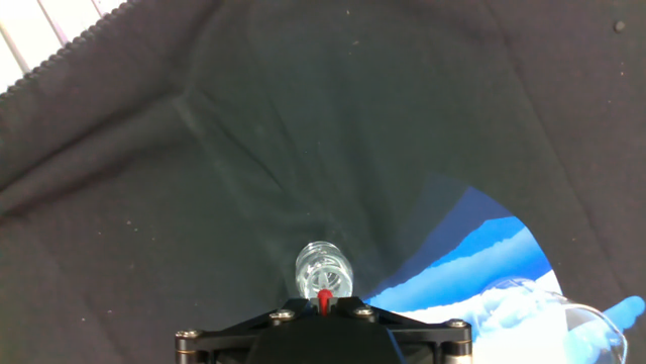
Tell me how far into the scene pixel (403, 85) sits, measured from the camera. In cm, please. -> Approx. 40.9 centimetres
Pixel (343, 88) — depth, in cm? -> Approx. 40.5 centimetres
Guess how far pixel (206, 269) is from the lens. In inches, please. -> Approx. 16.0 inches
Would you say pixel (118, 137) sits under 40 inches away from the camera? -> Yes
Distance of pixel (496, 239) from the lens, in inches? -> Approx. 16.8 inches
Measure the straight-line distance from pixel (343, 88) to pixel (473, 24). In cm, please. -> Approx. 13.0 centimetres
